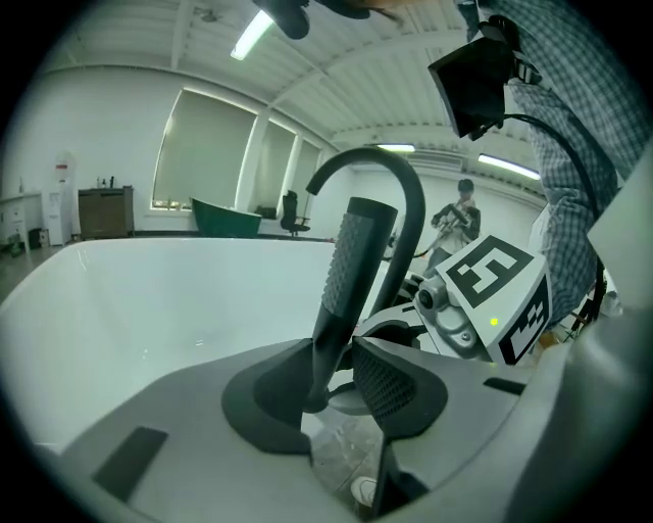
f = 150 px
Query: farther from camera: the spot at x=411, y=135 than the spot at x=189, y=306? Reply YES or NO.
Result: YES
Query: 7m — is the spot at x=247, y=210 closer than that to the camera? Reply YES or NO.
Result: YES
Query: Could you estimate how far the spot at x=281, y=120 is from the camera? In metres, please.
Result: 2.51m
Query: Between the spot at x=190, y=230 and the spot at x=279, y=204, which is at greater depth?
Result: the spot at x=279, y=204
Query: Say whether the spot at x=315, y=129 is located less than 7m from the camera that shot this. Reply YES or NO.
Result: YES
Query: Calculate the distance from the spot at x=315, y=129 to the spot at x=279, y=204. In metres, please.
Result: 1.93m
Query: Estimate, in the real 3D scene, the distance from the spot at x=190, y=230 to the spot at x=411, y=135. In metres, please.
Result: 4.25m
